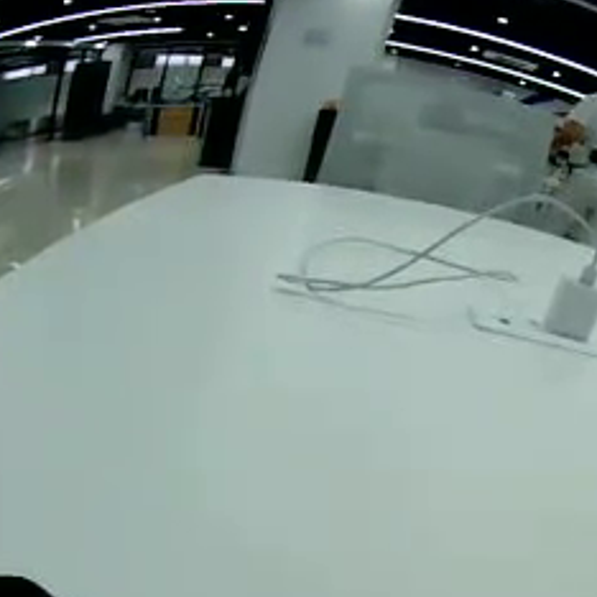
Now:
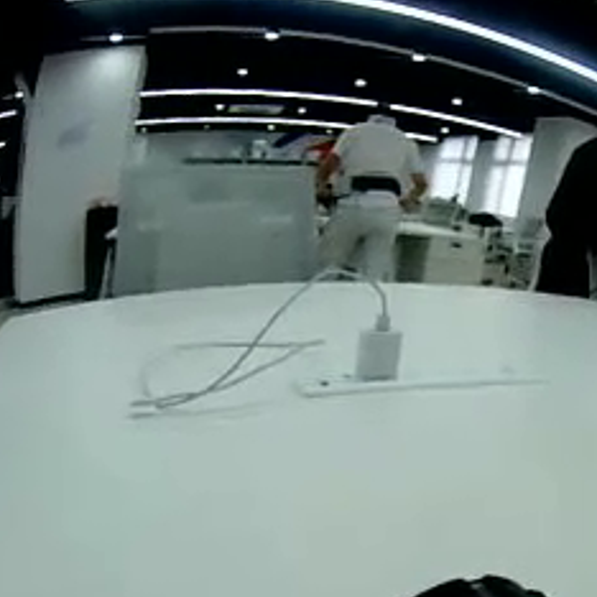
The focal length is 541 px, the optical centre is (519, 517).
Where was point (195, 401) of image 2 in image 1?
[349, 294]
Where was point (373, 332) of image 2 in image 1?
[575, 284]
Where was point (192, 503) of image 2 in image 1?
[289, 396]
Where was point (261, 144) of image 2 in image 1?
[510, 96]
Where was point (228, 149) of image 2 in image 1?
[474, 91]
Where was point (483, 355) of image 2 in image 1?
out of view
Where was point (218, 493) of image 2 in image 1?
[325, 395]
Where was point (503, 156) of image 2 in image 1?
out of view
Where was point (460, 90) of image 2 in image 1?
out of view
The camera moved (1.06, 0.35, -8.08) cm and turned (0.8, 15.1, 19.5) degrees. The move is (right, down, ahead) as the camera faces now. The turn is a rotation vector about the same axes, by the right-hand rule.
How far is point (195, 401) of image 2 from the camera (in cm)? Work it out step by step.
Match in image 1: (349, 294)
Lens distortion: too large to triangulate
Depth by eye ≈ 42.6 cm
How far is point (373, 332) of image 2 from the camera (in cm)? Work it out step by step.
Match in image 1: (575, 284)
Lens distortion: too large to triangulate
Depth by eye ≈ 51.7 cm
